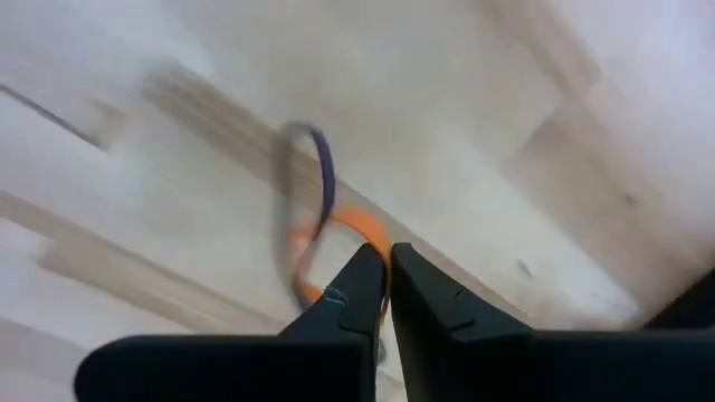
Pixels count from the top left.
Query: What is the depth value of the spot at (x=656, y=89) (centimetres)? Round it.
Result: 16 centimetres.
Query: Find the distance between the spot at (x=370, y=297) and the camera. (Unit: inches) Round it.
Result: 3 inches.
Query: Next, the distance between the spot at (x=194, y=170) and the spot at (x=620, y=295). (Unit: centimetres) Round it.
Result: 23 centimetres.
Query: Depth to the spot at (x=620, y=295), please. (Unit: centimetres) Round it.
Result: 20 centimetres.
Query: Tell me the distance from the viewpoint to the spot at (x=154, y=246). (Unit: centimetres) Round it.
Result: 15 centimetres.
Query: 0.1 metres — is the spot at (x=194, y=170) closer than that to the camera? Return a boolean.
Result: False
